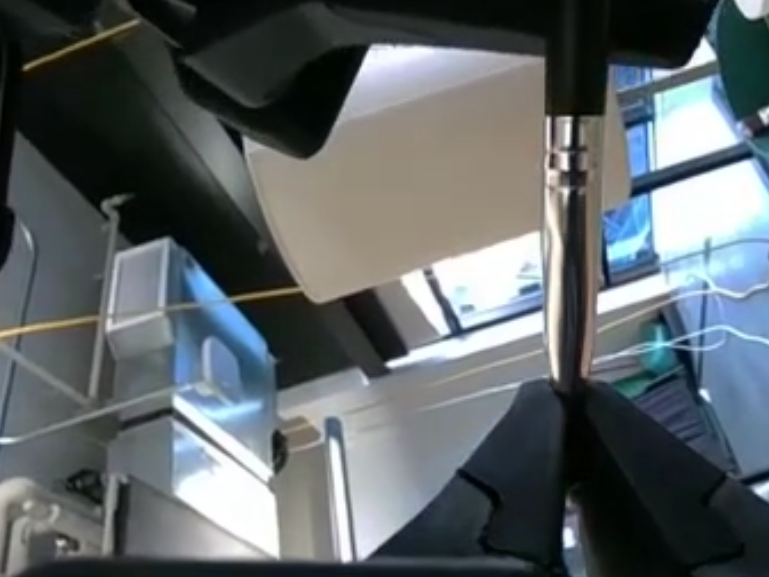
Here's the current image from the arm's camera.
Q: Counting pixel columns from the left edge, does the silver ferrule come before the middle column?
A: no
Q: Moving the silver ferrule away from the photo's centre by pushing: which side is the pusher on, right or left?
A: left
